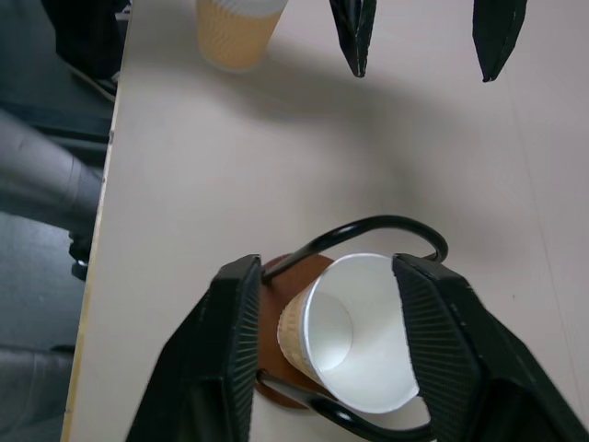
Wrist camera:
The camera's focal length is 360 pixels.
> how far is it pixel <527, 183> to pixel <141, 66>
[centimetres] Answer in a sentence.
I'd say 37.3 cm.
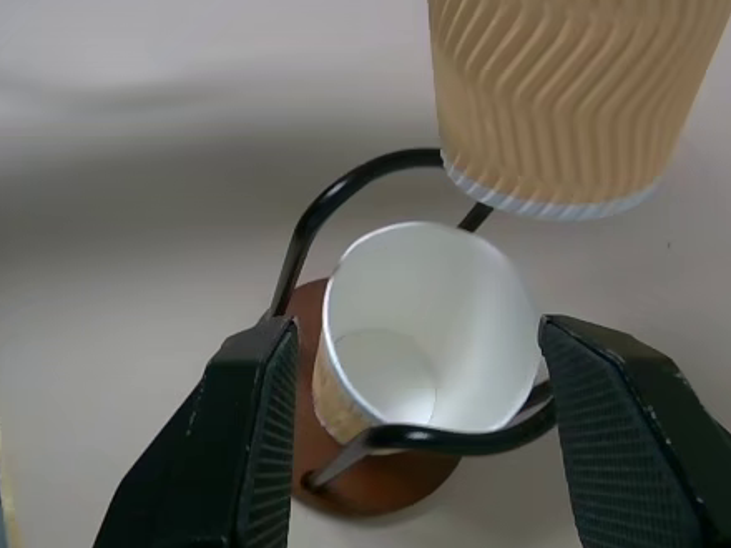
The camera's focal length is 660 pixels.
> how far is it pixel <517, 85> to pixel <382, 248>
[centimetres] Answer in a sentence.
I'd say 9.7 cm.
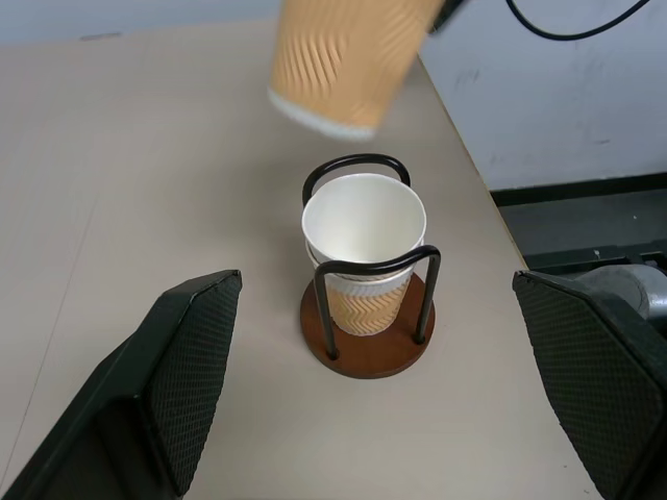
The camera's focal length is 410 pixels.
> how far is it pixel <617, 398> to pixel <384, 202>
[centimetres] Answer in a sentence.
I'd say 20.7 cm.
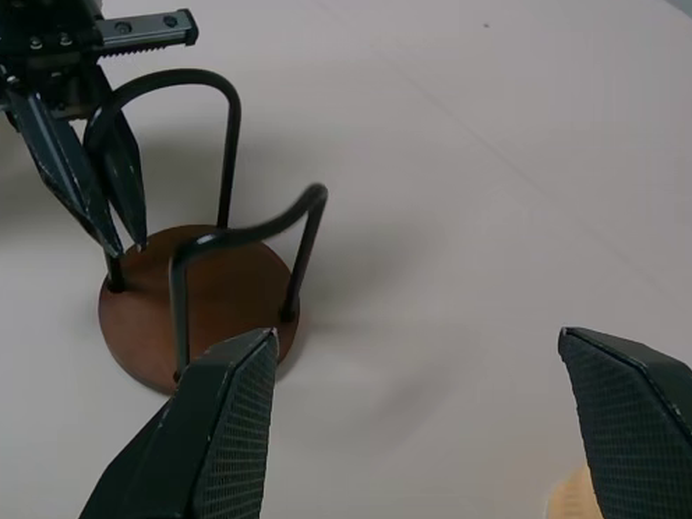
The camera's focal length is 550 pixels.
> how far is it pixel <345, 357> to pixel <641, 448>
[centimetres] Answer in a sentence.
I'd say 22.8 cm.
